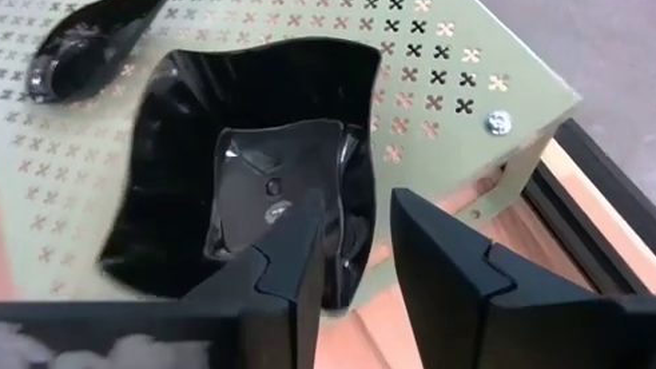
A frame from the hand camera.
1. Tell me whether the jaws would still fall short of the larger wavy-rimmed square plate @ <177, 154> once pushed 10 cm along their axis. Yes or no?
No
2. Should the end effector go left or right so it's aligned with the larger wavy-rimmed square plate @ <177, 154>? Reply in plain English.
Measured against the claw, the larger wavy-rimmed square plate @ <177, 154> lies left.
